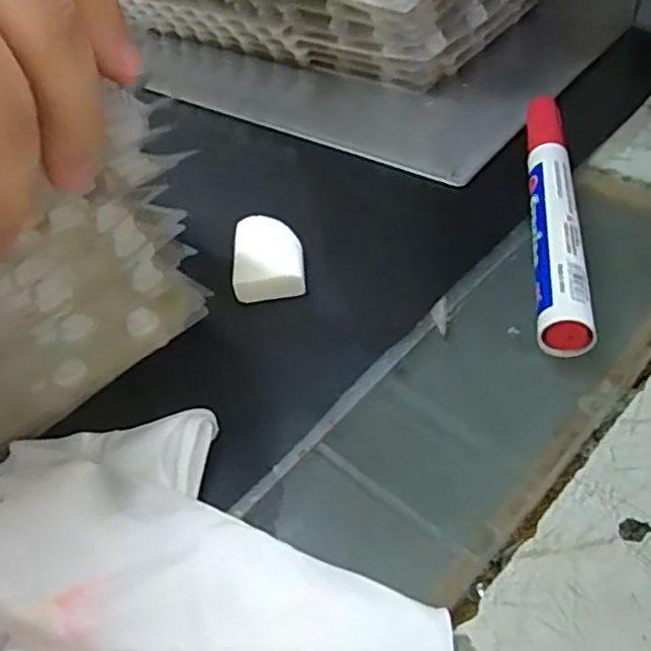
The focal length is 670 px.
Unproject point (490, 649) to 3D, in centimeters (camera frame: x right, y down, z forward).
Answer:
(3.8, 7.4, 15.5)

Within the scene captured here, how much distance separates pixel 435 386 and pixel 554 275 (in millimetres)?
51

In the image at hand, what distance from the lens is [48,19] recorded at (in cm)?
14.1

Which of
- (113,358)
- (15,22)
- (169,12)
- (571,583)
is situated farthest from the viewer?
(169,12)

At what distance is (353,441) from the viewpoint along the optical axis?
0.200 m

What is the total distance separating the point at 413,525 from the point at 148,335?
10.7cm

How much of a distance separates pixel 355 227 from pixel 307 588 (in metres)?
0.315

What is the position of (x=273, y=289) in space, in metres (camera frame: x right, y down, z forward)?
(-0.019, -0.013, 0.243)

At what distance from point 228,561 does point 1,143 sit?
0.104 m

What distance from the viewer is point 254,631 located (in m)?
0.147

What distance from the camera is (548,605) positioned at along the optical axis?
6.31 inches

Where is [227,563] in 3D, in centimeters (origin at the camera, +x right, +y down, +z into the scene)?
(-2.3, 5.5, 15.6)

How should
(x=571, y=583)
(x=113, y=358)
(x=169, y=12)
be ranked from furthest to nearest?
(x=169, y=12) → (x=113, y=358) → (x=571, y=583)

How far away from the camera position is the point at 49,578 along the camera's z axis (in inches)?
6.06

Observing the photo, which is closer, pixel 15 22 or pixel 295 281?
pixel 15 22

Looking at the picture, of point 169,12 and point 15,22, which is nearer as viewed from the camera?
point 15,22

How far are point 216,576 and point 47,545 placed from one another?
0.137ft

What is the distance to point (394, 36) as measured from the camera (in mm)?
329

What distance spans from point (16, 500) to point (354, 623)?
0.089 metres

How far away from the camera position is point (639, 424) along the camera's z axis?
0.630ft

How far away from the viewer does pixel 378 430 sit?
202 mm

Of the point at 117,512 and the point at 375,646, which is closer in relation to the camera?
the point at 375,646

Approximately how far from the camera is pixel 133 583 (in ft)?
0.502
